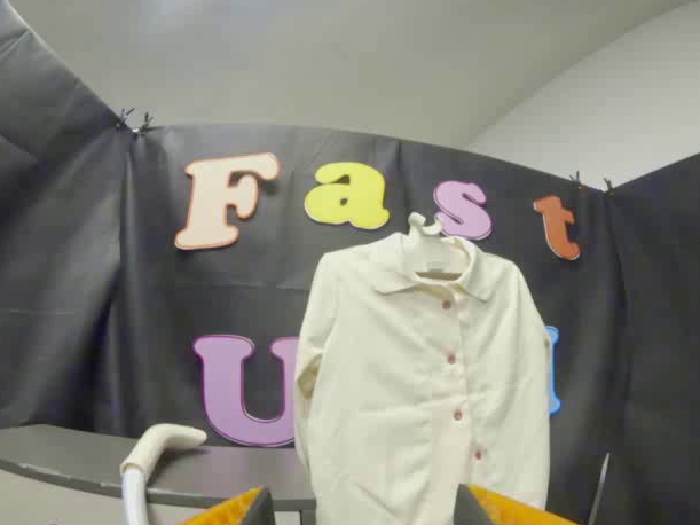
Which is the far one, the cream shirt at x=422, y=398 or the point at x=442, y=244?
point at x=442, y=244

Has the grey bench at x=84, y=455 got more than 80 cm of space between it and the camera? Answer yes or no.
No

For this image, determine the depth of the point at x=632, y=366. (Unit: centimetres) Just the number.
95.6

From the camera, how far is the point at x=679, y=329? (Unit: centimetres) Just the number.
83.4

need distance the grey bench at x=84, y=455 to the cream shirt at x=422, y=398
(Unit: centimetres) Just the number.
49.9

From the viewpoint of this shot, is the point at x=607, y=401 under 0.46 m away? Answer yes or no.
No

